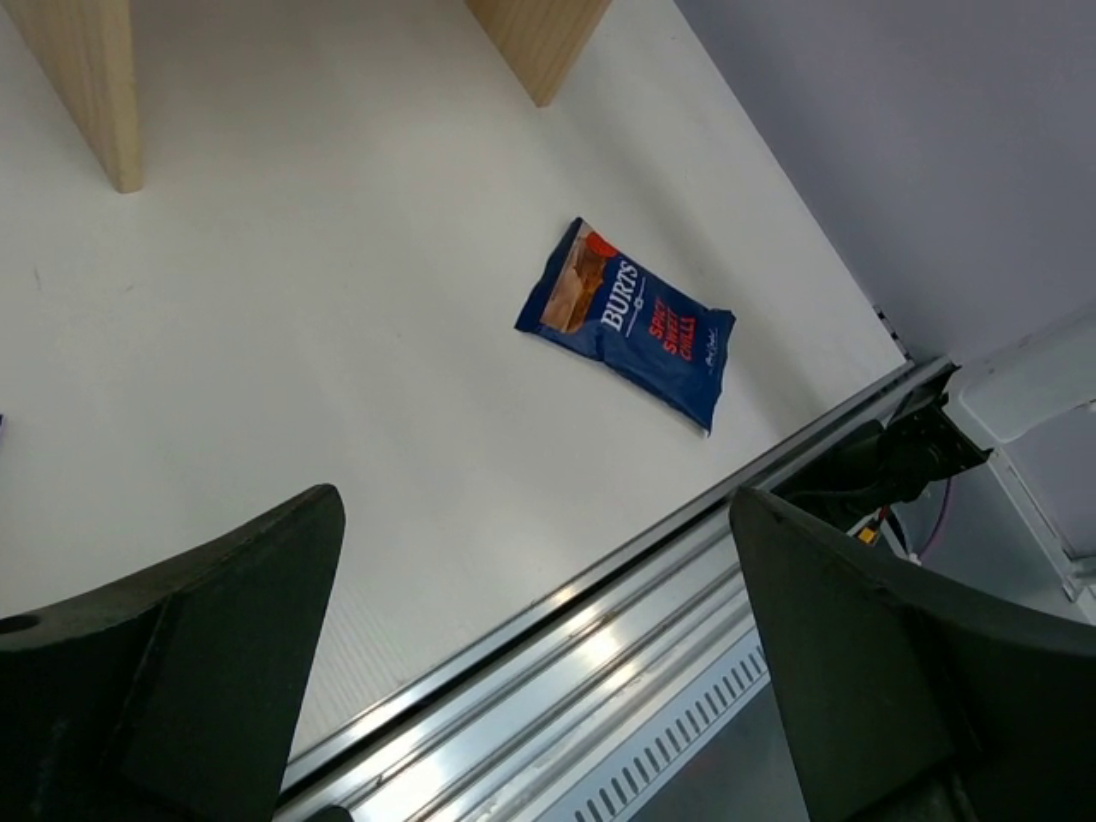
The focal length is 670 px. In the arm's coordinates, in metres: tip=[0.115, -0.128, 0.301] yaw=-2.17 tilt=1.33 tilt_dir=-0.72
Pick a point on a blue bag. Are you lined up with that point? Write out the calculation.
Blue bag: at (595, 303)
Where the gripper would land, going straight down: (319, 639)
Gap right in the image: about 0.176 m
Gap up in the image: about 0.276 m
Image right, in the arm's axes = (cos(yaw), sin(yaw)) = (cos(-2.17), sin(-2.17)) = (-0.564, -0.826)
Image up, in the arm's axes = (-sin(yaw), cos(yaw)) = (0.826, -0.564)
Move = gap right * image right + gap up * image up = 0.176 * (-0.564, -0.826) + 0.276 * (0.826, -0.564) = (0.129, -0.301) m
New position = tip + move = (0.115, -0.128) + (0.129, -0.301) = (0.244, -0.429) m
Distance to move = sqrt(0.129^2 + (-0.301)^2) = 0.327 m
Lined up (within 0.02 m)? 0.327 >= 0.02, so no
